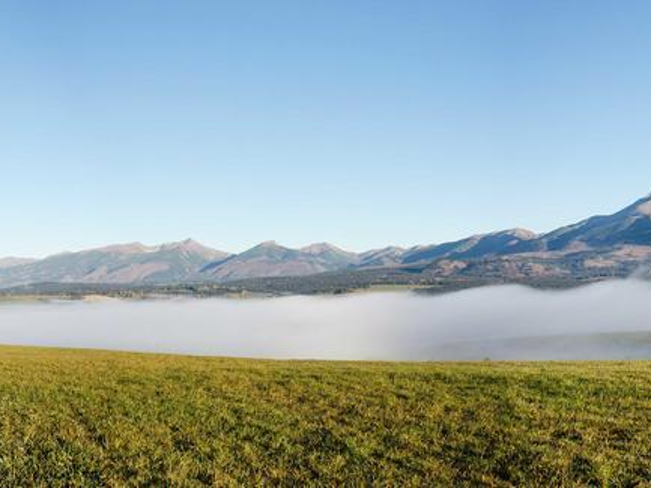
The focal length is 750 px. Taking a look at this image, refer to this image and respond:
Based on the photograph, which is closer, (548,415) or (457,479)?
(457,479)

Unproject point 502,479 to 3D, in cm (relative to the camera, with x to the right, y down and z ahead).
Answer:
(266, 355, 1126)

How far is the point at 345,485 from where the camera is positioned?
11.1m

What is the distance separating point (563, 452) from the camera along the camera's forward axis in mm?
12708

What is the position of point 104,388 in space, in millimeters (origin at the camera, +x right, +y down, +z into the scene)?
(-6583, 4301, 22275)

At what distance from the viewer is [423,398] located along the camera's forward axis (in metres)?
18.7

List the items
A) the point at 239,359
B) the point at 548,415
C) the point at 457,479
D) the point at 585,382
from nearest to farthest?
the point at 457,479 < the point at 548,415 < the point at 585,382 < the point at 239,359

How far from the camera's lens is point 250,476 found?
11714mm

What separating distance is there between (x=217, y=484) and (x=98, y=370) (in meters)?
18.5

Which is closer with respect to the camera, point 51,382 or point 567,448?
point 567,448

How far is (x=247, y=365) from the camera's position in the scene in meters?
29.8

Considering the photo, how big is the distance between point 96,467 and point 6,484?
4.68 ft

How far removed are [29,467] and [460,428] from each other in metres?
7.98

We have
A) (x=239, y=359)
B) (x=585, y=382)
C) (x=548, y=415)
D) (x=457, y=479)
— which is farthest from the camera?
(x=239, y=359)

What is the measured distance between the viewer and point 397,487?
35.9 feet

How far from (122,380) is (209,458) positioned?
1236 cm

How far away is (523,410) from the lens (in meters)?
16.6

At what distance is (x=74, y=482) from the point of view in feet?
37.2

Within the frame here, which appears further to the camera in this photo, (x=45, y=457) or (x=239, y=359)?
(x=239, y=359)

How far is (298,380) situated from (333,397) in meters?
4.02

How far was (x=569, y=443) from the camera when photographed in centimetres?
1340

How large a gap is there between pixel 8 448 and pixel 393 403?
28.3 feet

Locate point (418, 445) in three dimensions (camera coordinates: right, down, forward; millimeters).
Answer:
(1685, 3651, 13567)
